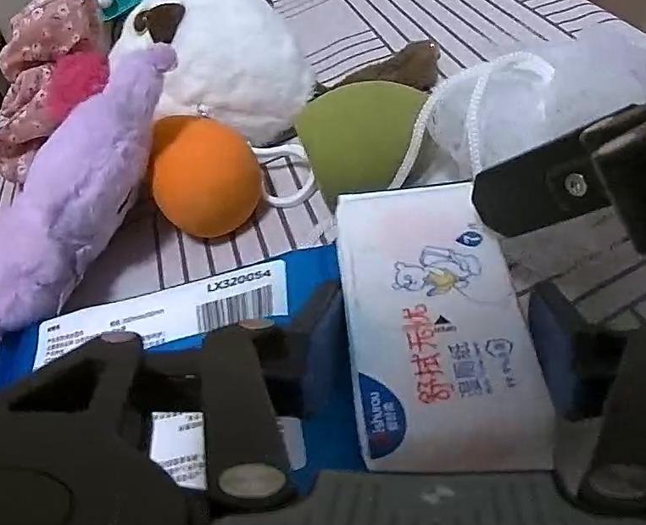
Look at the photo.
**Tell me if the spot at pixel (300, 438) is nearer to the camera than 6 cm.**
no

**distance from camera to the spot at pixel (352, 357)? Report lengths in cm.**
Looks like 14.2 cm.

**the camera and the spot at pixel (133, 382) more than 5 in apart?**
no

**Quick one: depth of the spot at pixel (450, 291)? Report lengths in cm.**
Around 14.9 cm.

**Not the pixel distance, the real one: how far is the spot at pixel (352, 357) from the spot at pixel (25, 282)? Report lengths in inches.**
My estimate is 4.7 in.

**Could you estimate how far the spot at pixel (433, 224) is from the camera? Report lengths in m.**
Depth: 0.163 m.

